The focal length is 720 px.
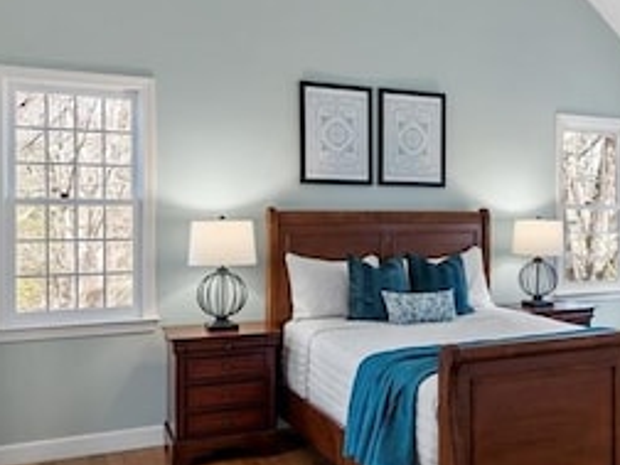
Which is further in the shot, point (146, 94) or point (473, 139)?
point (473, 139)

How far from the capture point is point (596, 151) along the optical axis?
5.77 metres

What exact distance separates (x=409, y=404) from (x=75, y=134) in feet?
8.77

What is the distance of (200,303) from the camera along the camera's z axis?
4.52 m

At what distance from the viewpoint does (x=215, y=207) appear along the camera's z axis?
4547 millimetres

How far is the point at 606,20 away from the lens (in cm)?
564

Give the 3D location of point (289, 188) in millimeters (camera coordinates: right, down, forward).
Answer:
(-110, -295, 4706)

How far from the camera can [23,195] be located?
4299 mm

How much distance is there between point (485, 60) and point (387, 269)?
1.96 m

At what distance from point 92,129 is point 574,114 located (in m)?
3.59

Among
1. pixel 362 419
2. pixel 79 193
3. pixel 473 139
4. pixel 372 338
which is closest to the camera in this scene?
pixel 362 419

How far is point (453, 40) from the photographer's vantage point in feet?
16.8

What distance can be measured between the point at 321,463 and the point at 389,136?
7.16 ft

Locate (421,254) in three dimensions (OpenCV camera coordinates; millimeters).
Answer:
(783, 145, 4850)

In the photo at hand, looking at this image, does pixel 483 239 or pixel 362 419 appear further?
pixel 483 239

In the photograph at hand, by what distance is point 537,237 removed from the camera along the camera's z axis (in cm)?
499

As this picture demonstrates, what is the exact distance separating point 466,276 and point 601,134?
6.94 ft

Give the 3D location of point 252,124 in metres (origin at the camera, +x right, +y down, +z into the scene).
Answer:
(-0.34, -0.69, 4.60)

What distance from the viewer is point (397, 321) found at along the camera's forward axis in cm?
413

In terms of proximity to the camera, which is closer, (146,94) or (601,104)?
(146,94)

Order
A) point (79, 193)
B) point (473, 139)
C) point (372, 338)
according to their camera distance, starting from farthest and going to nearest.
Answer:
1. point (473, 139)
2. point (79, 193)
3. point (372, 338)

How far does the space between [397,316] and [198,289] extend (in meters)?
1.24

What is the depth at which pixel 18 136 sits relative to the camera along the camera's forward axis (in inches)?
169
